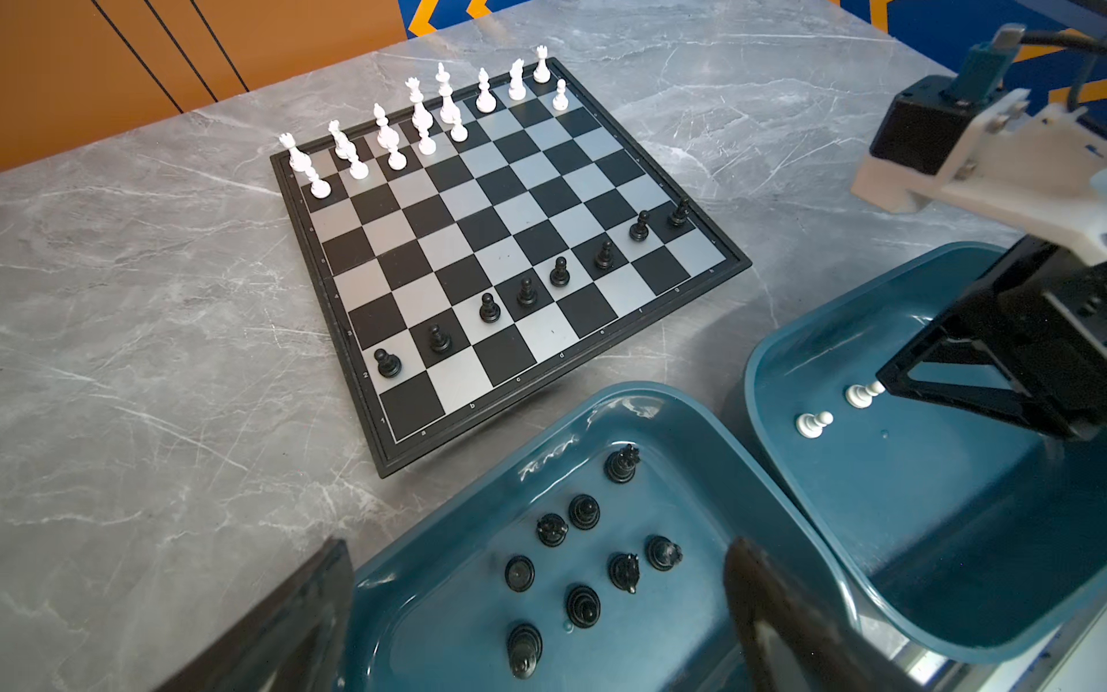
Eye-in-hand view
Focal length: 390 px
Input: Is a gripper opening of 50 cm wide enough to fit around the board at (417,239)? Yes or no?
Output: yes
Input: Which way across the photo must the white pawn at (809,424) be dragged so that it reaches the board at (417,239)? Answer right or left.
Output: left
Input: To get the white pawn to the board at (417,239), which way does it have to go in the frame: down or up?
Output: up
